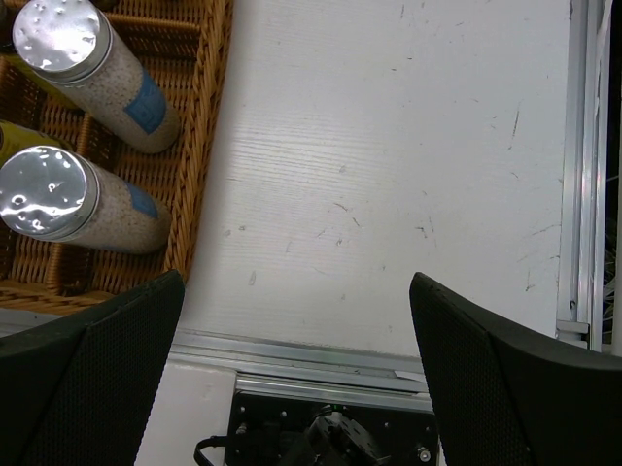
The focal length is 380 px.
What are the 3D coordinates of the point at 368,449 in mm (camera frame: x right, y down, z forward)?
(38, 139, 250)

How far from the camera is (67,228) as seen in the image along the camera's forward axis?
0.739 ft

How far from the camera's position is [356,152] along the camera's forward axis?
15.46 inches

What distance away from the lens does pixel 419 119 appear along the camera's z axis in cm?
39.8

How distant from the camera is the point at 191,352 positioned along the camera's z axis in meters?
0.369

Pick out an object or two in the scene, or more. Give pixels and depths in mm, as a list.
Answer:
- metal rail [321,354]: 373 mm

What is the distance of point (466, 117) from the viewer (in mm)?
399

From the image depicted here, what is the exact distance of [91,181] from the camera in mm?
231

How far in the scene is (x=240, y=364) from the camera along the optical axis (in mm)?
370

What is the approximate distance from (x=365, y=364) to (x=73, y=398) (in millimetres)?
323

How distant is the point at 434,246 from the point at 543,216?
4.67 inches

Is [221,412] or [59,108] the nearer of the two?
[221,412]

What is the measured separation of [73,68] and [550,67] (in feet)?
1.470

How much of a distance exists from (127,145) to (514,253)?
16.09 inches

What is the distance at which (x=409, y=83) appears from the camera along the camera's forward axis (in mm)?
401

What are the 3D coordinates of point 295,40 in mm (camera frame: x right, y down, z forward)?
(-17, -212, 404)

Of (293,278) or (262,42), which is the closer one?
(293,278)
